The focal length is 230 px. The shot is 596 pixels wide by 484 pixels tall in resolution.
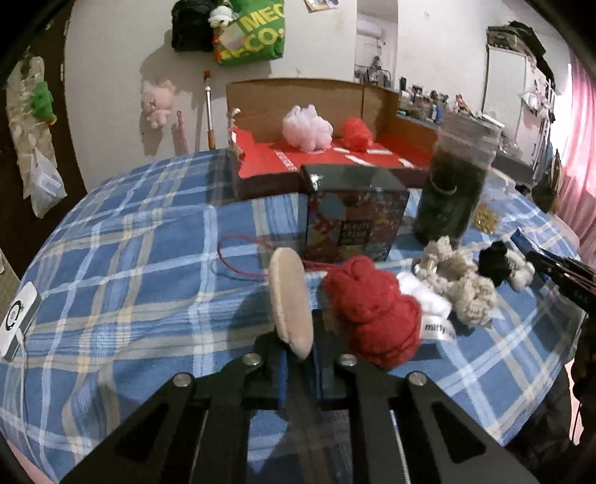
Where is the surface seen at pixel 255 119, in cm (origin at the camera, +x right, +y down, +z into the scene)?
(-8.3, -27.1, 37.9)

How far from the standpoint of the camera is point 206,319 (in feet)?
0.405

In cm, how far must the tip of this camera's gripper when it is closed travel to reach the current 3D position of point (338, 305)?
2.5

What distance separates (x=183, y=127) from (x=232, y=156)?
110.5 cm

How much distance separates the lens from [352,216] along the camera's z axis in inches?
5.52

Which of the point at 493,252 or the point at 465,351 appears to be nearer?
the point at 465,351

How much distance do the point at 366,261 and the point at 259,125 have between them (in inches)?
15.05

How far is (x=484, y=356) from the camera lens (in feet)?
0.352

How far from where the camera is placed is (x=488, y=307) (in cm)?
11.2

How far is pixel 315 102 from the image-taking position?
1.256 feet

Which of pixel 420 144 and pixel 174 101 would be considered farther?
pixel 174 101

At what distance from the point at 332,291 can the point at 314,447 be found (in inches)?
3.50

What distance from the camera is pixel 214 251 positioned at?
17.8 cm

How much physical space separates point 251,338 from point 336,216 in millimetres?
90

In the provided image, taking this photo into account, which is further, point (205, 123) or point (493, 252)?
point (205, 123)

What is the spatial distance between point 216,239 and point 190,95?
3.915 feet

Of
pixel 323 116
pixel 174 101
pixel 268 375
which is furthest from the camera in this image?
pixel 174 101

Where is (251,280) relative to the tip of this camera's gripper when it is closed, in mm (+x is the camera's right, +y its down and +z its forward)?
(-33, -20, 27)

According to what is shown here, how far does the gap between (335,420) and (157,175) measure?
0.415 metres

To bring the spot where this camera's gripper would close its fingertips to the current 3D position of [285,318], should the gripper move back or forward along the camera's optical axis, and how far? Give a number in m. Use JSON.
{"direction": "back", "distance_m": 0.045}

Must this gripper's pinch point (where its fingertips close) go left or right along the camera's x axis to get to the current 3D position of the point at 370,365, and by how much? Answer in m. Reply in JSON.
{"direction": "right", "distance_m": 0.027}

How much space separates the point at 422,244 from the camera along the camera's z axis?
0.196 m

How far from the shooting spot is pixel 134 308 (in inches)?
5.17

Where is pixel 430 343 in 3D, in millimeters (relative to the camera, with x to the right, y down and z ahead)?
(83, 54, 121)

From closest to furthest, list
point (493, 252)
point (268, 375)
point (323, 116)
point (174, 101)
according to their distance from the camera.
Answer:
point (268, 375)
point (493, 252)
point (323, 116)
point (174, 101)

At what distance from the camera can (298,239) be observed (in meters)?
0.192

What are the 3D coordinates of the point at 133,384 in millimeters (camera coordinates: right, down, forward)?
(-92, 71, 89)
